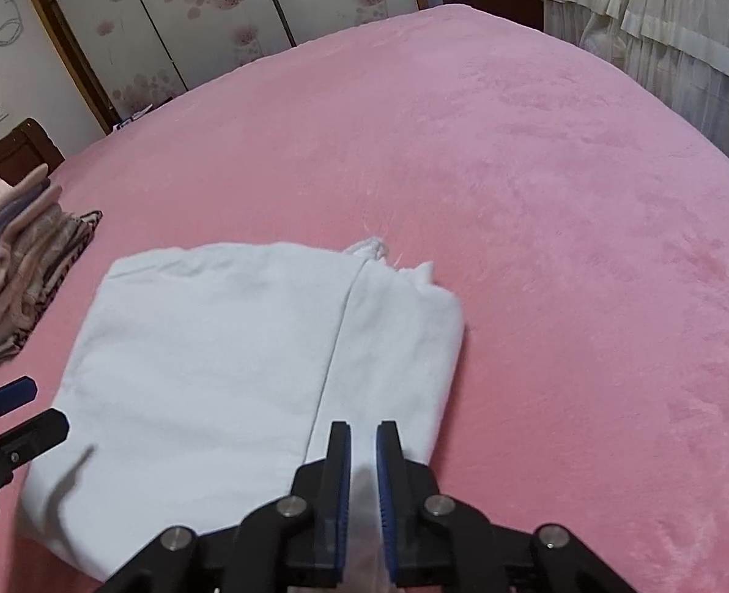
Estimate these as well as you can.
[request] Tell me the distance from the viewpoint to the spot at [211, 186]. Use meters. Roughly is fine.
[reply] 0.39 meters
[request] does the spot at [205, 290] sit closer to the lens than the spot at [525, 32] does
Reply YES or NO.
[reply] YES
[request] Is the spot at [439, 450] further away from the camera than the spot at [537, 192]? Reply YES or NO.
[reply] NO
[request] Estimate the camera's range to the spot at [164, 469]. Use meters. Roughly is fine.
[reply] 0.15 meters
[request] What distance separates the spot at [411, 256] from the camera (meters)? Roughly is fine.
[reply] 0.21 meters
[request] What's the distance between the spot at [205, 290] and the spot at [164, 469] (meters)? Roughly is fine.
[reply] 0.12 meters
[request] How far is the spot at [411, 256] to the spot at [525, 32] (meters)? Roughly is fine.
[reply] 0.65 meters
